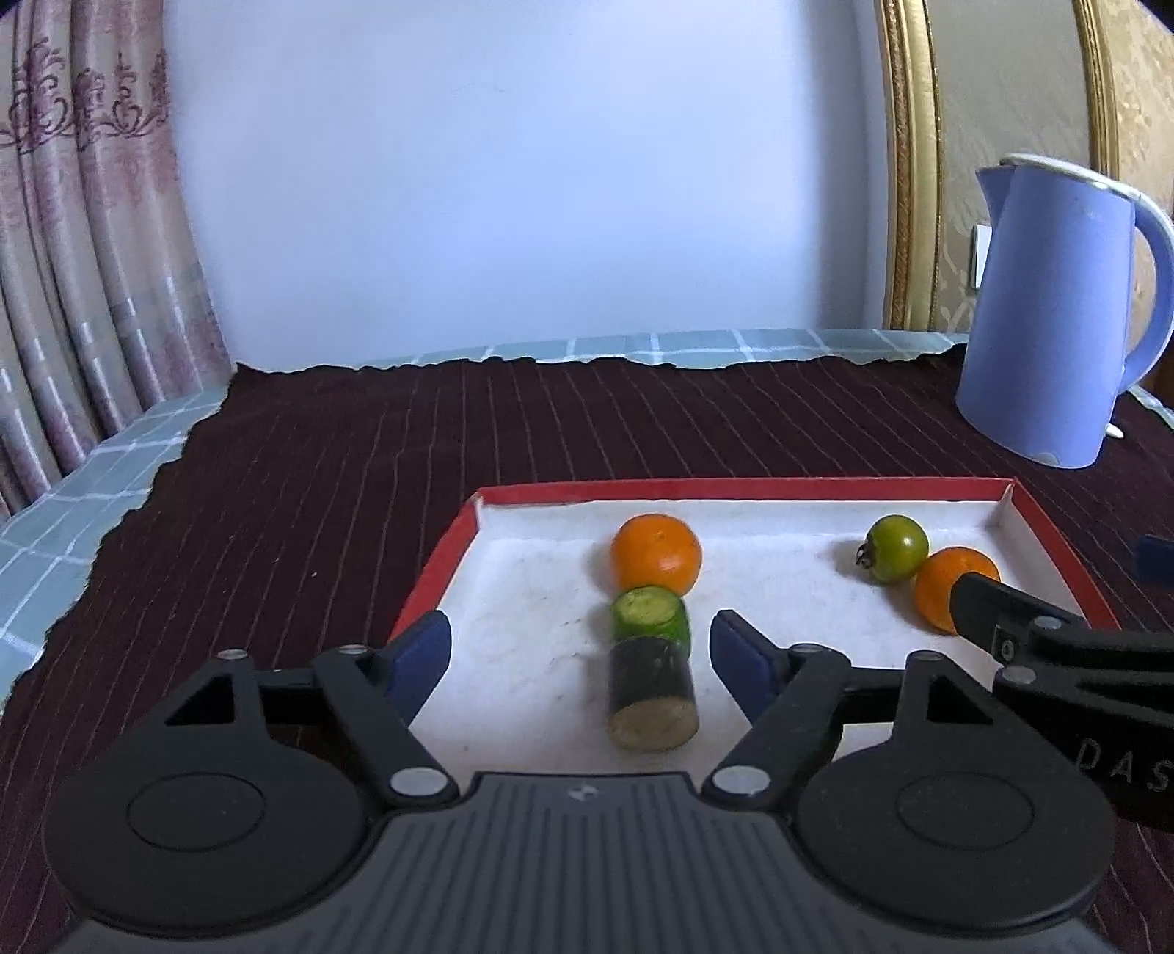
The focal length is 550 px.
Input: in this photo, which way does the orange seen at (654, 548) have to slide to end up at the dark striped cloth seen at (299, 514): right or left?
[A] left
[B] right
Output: [A] left
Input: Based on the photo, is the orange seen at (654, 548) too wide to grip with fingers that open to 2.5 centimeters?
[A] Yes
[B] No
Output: [A] Yes
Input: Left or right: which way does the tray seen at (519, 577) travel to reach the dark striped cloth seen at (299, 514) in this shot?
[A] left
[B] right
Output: [A] left
